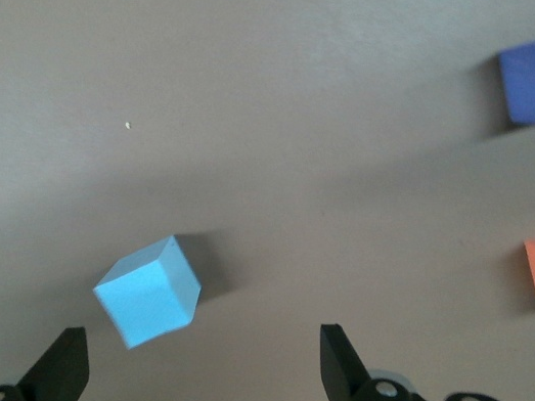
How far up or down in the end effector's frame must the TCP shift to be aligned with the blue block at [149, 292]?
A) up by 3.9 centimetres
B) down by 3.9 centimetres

B

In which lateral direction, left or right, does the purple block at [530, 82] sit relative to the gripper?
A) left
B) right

B

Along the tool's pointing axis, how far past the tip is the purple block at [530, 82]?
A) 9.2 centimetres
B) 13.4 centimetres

B

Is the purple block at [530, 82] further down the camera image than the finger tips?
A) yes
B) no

B

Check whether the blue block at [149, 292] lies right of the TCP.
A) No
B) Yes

A

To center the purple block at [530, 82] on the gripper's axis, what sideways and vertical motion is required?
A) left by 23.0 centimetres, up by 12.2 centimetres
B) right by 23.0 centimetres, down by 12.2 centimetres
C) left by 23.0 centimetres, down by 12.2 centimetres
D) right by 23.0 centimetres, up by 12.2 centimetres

D

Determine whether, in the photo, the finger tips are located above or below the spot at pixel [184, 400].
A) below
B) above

B

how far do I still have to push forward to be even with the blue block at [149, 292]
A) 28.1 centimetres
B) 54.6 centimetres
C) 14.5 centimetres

C

